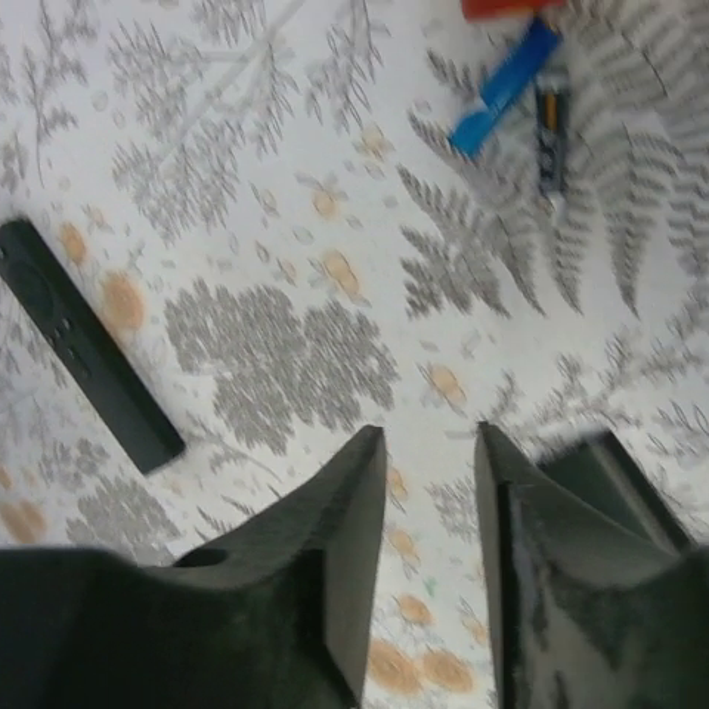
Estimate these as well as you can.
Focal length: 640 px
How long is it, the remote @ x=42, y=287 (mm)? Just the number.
148

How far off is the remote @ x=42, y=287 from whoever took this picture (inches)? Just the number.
13.0

